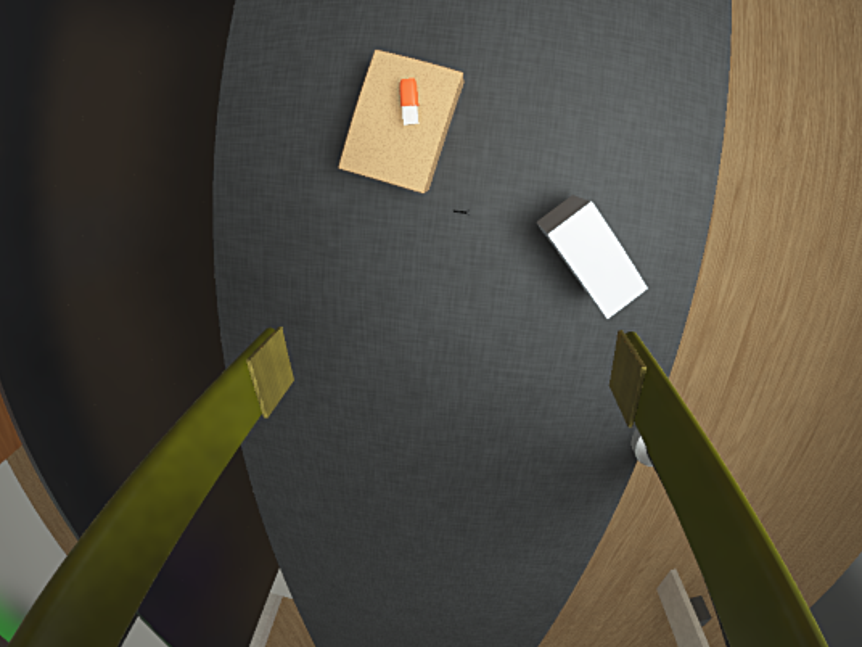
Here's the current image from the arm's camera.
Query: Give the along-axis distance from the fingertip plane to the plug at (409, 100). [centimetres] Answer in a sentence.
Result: In the pointing direction, the distance still to close between the jaws and the plug at (409, 100) is 24 cm.
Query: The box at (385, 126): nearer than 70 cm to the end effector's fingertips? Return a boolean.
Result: true
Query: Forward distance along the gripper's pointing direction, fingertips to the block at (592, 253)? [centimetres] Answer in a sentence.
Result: Ignoring sideways offset, the block at (592, 253) is ahead of the fingertips along the gripper's pointing direction by 24 cm.
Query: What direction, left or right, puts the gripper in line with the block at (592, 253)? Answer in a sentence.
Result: Relative to the end effector, the block at (592, 253) falls on the right.
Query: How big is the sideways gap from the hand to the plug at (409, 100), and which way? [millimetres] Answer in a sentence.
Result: For the fingers to line up with the plug at (409, 100), the hand should shift 51 mm to the left.
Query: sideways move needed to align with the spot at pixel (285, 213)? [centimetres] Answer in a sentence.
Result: I need to move sideways to line up with the spot at pixel (285, 213), and the move is 20 cm to the left.
